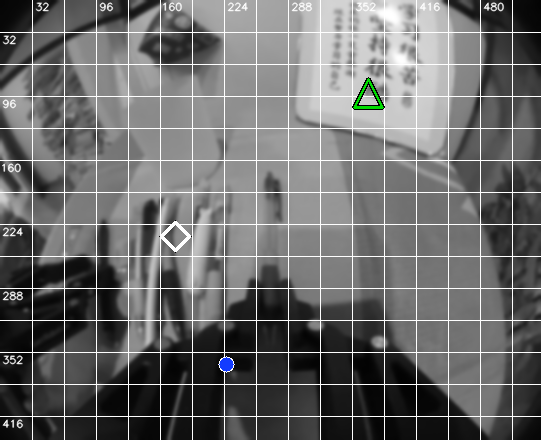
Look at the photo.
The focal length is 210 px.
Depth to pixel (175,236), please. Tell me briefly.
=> Looking through the camera, pixel (175,236) is about 162 mm away.
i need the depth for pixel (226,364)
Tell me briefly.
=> Pixel (226,364) lies at roughly 65 mm from the camera.
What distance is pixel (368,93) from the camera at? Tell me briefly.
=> The image puts pixel (368,93) at a depth of 178 mm.
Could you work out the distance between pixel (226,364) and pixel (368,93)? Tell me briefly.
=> Between pixel (226,364) and pixel (368,93), the distance is 267 mm.
